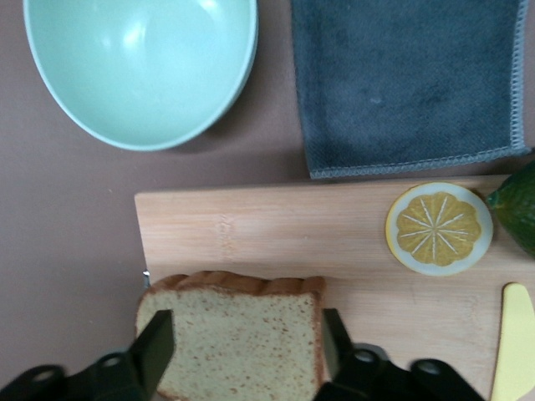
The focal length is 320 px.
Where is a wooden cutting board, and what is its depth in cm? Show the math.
Pixel: (276, 230)
Edge pixels: (172, 191), (500, 305)
Span in the image = √((500 - 172)² + (305 - 191)²) = 347 px
True span ≈ 22.5 cm
Depth = focal length × true span / span in the image = 320 × 22.5 / 347 = 20.7 cm
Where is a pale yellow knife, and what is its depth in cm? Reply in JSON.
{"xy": [514, 342], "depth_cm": 19.9}
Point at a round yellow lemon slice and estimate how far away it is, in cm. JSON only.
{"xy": [439, 228], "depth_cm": 19.1}
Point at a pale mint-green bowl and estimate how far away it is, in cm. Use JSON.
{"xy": [138, 67], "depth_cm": 21.3}
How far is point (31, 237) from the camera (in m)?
0.284
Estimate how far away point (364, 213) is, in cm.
20.2
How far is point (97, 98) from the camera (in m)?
0.203
